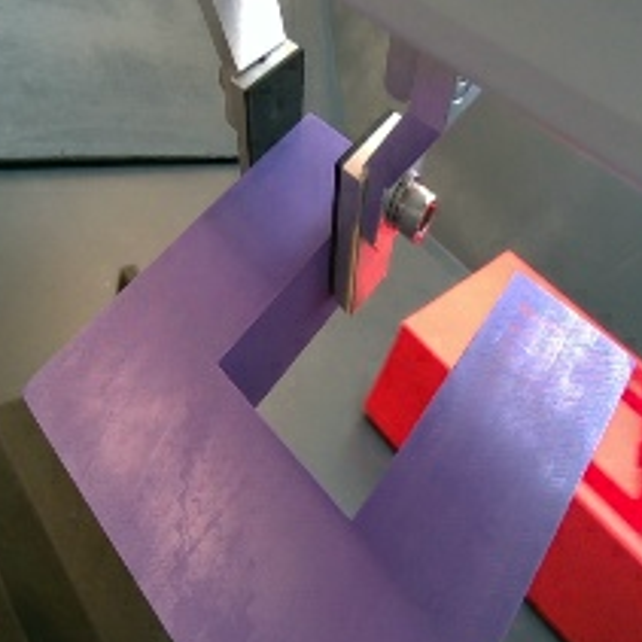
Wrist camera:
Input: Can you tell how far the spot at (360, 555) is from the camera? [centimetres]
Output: 8.9 centimetres.
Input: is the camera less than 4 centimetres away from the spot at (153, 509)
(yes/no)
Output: No.
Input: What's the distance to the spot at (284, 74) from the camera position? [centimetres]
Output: 13.3 centimetres.
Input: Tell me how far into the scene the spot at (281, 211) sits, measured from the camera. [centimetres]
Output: 12.8 centimetres.
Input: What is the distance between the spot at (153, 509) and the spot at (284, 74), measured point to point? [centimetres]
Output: 9.3 centimetres.
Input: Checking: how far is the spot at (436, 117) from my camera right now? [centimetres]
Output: 10.8 centimetres.
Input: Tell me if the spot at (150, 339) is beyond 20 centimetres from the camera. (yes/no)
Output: No.
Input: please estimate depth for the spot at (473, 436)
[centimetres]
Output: 10.0 centimetres.
